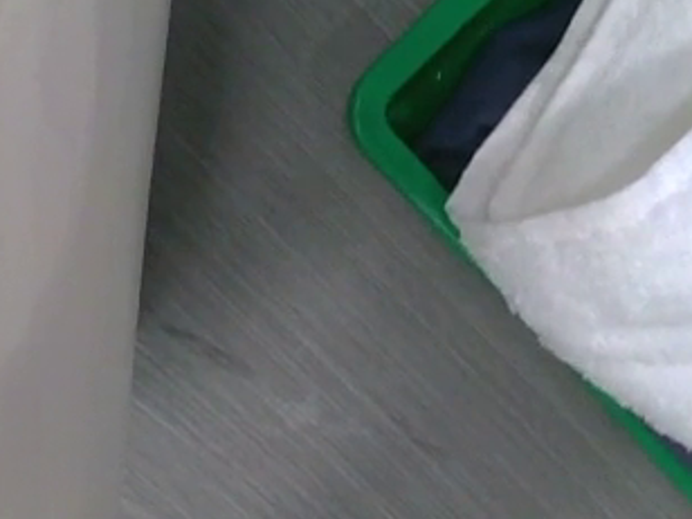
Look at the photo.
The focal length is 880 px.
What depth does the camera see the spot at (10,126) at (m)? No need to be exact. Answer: 0.15 metres
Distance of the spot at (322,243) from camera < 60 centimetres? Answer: Yes
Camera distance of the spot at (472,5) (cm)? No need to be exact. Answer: 27 centimetres
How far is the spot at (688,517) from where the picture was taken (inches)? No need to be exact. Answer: 16 inches
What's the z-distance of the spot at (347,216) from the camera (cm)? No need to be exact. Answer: 36 centimetres
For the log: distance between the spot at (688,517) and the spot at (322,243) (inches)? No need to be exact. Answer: 8 inches
